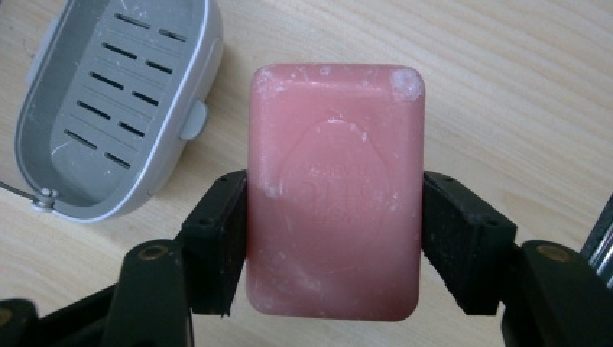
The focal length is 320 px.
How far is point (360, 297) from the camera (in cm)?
8.3
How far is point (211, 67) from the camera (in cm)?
14.7
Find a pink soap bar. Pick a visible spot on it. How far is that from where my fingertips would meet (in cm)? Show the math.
Where the fingertips would meet: at (330, 191), depth ≈ 11.2 cm
Pink soap bar: at (334, 172), depth ≈ 8.1 cm
Forward = object depth - fingertip depth = 8.1 - 11.2 = -3.1 cm
Right of the fingertips ≈ -0.1 cm
Down from the fingertips ≈ -0.7 cm
Distance = √(forward² + right² + down²) = √((-3.1)² + (-0.1)² + (-0.7)²) = 3.2 cm
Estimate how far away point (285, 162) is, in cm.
8.2
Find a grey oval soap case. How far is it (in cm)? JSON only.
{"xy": [125, 70], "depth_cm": 15.6}
